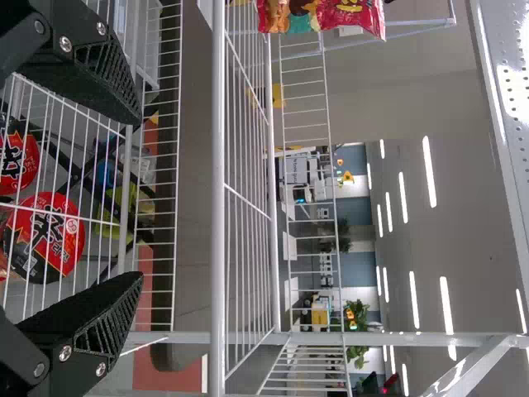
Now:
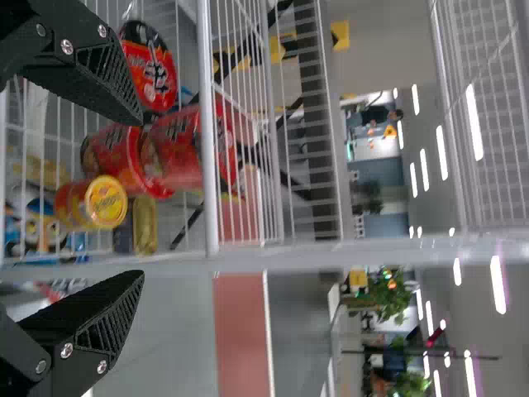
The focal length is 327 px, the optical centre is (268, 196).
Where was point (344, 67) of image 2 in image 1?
[320, 115]
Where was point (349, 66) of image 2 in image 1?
[325, 115]
